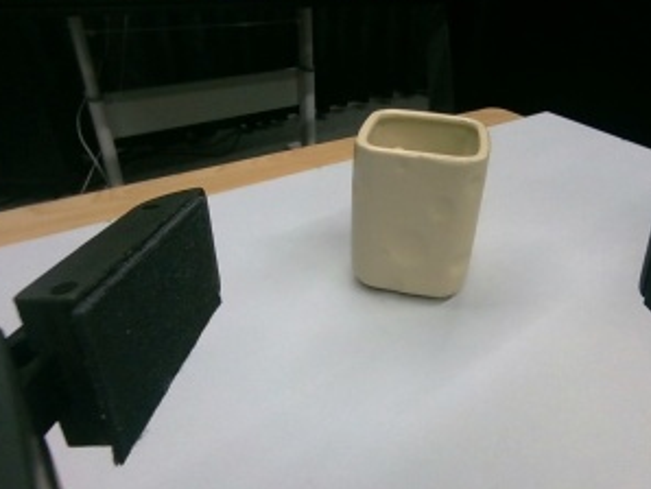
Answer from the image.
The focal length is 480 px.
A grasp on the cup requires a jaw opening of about 80 millimetres.
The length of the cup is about 128 millimetres.
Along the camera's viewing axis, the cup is 287 millimetres out.
